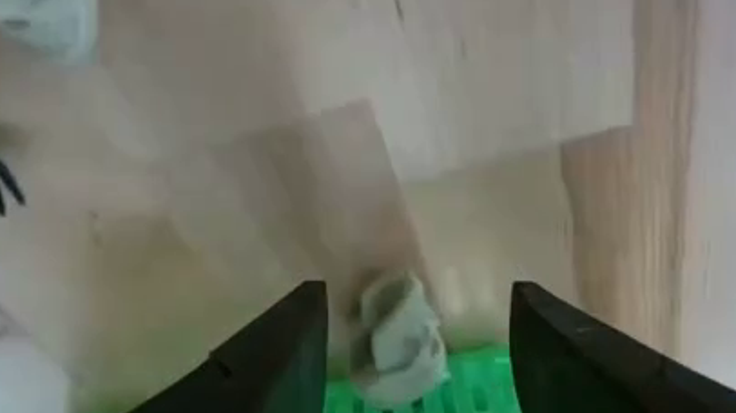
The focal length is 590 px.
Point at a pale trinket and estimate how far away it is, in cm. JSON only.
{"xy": [397, 334], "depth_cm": 12.9}
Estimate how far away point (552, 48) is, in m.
0.09
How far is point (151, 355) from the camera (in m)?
0.14
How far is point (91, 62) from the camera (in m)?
0.09
